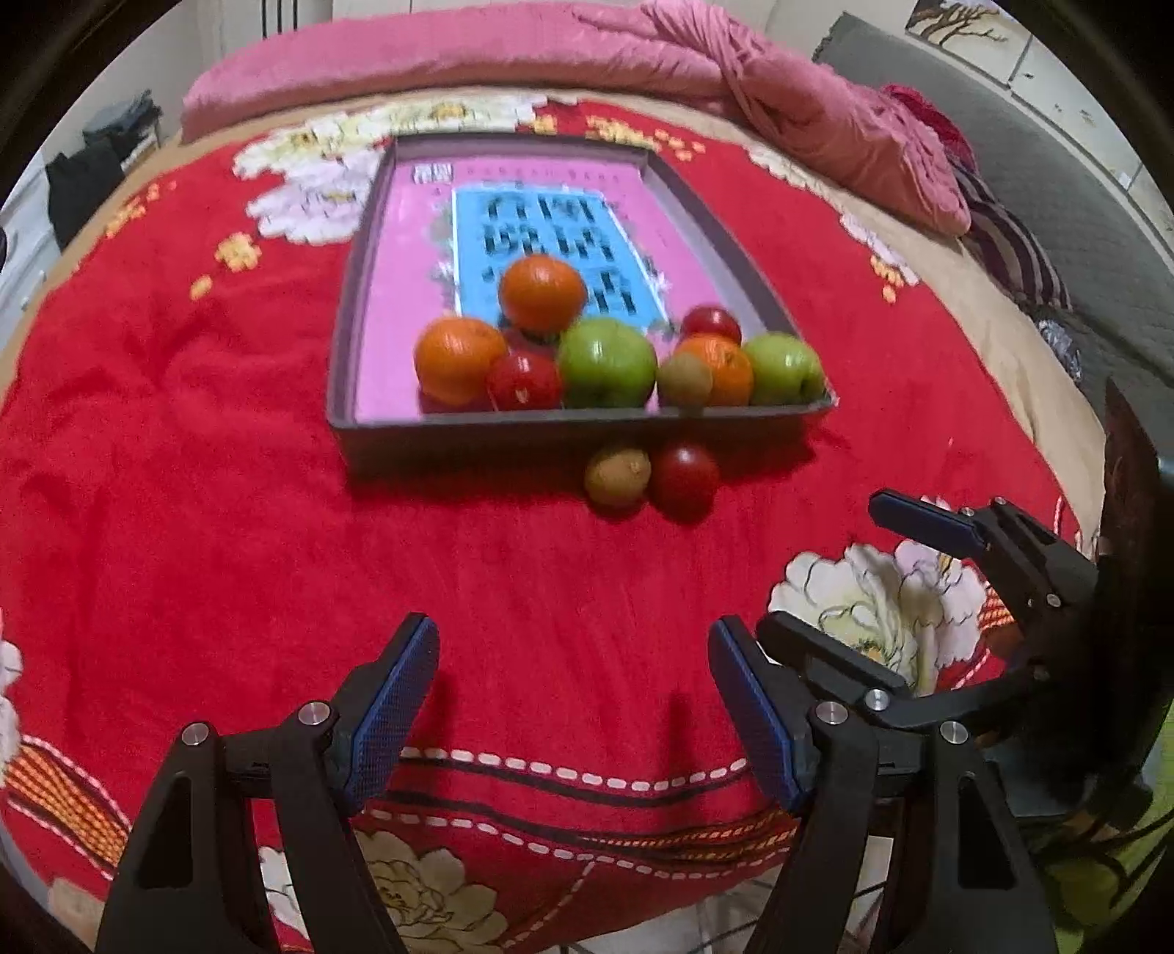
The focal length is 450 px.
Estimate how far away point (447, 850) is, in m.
0.116
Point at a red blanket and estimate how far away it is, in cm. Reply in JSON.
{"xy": [193, 558], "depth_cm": 13.2}
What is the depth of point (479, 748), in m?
0.133
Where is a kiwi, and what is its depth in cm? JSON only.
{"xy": [617, 475], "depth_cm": 17.4}
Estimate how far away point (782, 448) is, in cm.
21.8
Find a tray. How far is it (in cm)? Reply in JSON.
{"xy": [646, 243], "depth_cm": 27.4}
